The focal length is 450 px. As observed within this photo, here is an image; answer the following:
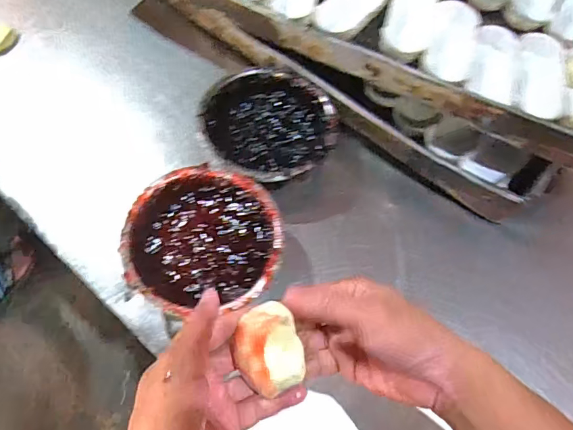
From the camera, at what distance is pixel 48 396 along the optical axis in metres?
1.263

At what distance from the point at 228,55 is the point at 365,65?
0.908 feet

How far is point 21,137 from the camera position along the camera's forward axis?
635 mm

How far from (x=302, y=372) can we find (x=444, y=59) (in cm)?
51.8

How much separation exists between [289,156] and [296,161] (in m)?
0.022

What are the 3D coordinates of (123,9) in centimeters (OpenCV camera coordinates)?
(-28.6, -36.1, 77.6)

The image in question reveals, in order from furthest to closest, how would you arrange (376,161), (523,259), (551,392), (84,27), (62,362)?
1. (62,362)
2. (84,27)
3. (376,161)
4. (523,259)
5. (551,392)

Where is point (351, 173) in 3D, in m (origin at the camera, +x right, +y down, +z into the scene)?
(0.090, -0.058, 0.636)

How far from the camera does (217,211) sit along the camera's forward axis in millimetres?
538

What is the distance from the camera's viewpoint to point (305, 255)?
0.567 m

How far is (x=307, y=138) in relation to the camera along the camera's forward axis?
63.9 cm

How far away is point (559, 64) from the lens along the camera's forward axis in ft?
2.082

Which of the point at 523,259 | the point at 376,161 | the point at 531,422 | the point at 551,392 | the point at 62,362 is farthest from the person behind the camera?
the point at 62,362

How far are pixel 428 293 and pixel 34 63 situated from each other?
0.674 meters

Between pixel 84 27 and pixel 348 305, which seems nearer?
pixel 348 305

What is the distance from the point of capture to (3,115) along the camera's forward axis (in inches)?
25.25

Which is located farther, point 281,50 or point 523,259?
point 281,50

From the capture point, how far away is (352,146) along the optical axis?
64.9cm

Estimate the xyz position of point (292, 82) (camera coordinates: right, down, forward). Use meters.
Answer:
(0.009, -0.191, 0.650)

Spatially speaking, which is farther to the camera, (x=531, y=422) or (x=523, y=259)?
(x=523, y=259)

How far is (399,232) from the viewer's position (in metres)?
0.594

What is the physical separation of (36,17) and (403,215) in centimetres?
67.5

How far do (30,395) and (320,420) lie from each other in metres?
1.130
